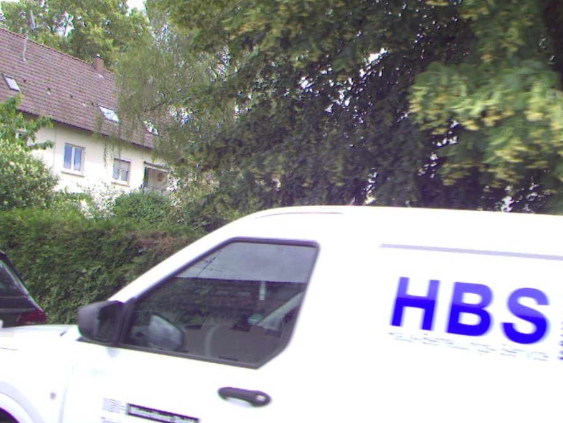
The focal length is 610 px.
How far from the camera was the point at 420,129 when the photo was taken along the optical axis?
161 inches

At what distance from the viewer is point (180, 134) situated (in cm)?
2786

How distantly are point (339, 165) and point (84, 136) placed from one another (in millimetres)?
31212

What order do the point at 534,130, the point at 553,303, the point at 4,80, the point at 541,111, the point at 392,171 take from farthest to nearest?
the point at 4,80, the point at 392,171, the point at 534,130, the point at 541,111, the point at 553,303

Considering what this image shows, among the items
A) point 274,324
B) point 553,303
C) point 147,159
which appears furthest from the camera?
point 147,159

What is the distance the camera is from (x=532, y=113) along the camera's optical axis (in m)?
2.54

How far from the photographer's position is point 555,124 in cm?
275

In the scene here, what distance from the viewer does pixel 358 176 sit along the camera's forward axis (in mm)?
5834

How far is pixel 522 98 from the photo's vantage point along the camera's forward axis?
7.99 ft

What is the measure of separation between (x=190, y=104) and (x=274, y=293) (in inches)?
192

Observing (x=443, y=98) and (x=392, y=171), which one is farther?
(x=392, y=171)

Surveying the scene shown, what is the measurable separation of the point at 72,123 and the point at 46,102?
4.78 ft

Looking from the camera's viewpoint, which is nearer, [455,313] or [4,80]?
[455,313]

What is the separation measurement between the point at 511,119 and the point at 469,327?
1.24 meters

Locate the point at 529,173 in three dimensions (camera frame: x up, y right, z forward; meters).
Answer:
(0.20, 1.37, 3.28)

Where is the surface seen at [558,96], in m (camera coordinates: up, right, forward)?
(0.47, 1.17, 2.53)

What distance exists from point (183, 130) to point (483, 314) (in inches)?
1026

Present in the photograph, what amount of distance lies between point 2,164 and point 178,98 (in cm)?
437

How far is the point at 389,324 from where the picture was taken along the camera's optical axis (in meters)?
2.07

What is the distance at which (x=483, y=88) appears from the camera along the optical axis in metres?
2.62

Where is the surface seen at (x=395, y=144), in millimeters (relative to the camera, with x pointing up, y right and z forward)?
(441, 808, 4274)

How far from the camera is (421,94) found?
299 centimetres
